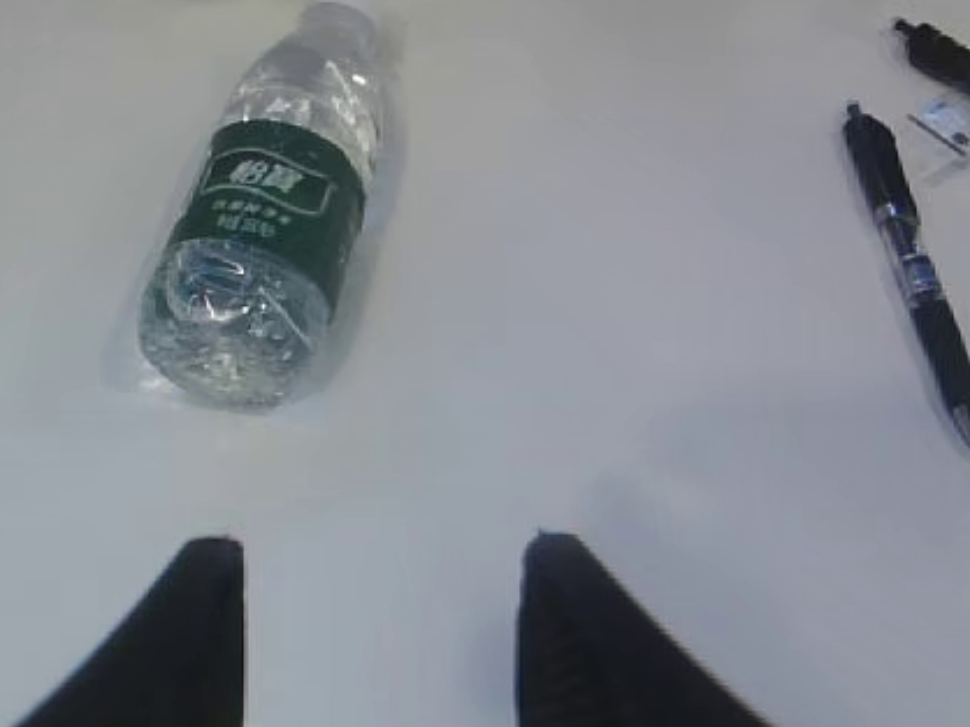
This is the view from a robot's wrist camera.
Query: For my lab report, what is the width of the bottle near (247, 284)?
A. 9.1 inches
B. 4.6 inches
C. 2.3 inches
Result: C.
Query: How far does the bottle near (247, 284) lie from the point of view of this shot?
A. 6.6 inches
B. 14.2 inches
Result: B.
